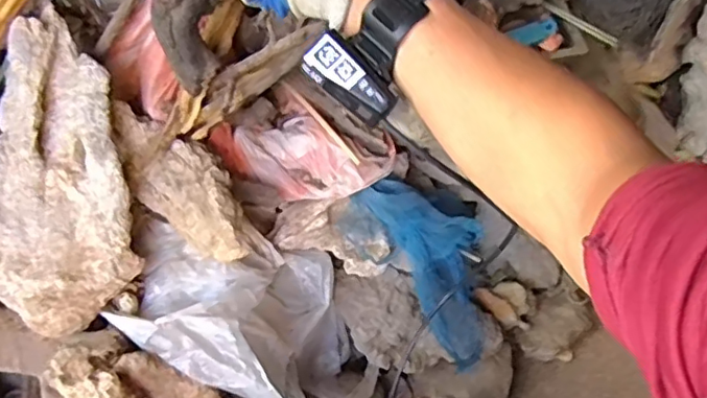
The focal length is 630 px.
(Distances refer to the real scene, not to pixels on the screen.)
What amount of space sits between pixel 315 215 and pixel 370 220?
0.058 metres

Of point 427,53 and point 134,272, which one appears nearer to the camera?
point 427,53

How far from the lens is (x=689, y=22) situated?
36.11 inches

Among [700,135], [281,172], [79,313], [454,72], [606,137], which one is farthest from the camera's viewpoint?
[700,135]

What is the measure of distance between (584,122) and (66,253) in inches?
16.88

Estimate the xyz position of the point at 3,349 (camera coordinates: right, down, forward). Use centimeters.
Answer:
(-31.2, 13.4, 56.5)

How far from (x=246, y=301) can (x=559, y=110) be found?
0.343m

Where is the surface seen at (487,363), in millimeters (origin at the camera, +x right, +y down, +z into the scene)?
(163, 199, 755)

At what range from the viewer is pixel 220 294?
589mm

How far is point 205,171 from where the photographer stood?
568 millimetres

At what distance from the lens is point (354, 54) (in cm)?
43.1

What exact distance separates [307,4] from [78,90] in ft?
0.774

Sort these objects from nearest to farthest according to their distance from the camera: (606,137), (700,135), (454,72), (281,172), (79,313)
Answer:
(606,137)
(454,72)
(79,313)
(281,172)
(700,135)

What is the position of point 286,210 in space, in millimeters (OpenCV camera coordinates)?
(-69, 12, 648)

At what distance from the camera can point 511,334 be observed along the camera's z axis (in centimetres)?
82.2

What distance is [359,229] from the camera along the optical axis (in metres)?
0.665

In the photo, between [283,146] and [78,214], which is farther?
[283,146]

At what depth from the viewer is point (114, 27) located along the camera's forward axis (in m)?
0.616

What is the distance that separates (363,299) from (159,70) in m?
0.321

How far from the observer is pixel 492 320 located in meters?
0.779

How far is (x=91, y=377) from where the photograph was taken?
488 mm

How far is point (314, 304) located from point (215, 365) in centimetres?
14.5

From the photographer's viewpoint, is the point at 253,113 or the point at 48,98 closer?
the point at 48,98
